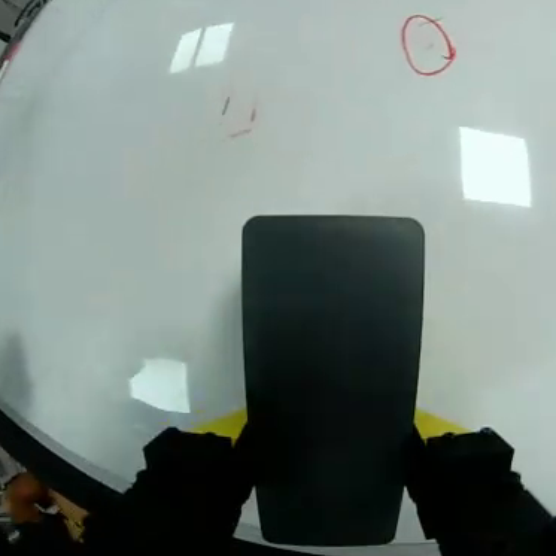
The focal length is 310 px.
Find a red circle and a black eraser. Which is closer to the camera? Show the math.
Red circle: at (428, 45), depth ≈ 12.6 cm
Black eraser: at (331, 310), depth ≈ 8.0 cm
Depths: 8.0 < 12.6
Answer: black eraser
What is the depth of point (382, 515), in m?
0.085
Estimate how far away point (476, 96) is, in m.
0.125
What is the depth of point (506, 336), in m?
0.127
